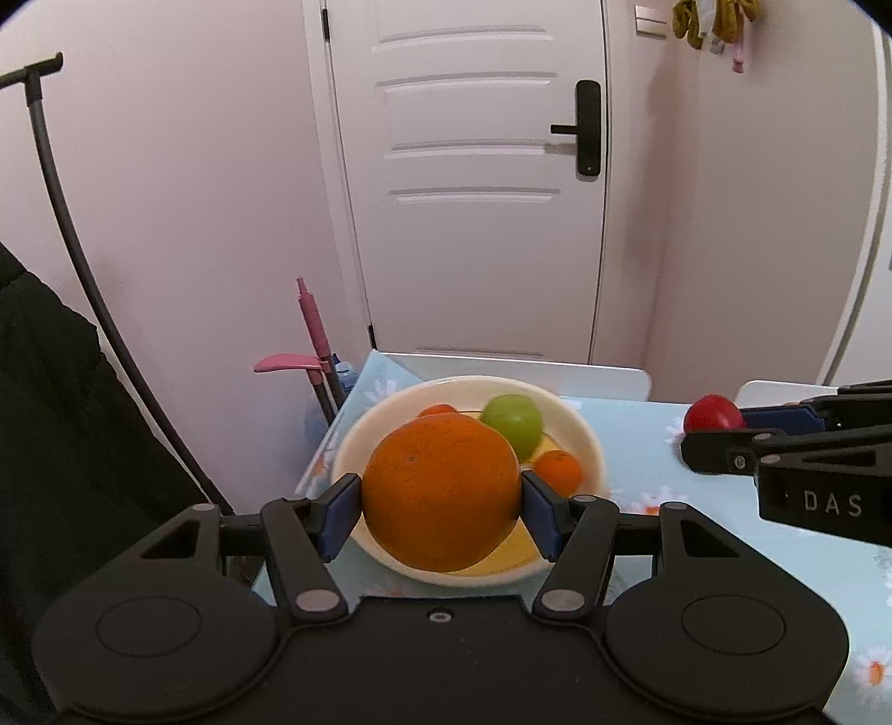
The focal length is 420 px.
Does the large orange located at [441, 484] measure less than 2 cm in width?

nope

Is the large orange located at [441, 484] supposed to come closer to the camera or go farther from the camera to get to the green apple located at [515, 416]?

farther

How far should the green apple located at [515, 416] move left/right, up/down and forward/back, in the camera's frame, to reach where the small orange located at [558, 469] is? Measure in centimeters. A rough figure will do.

right by 3, down by 4, back by 3

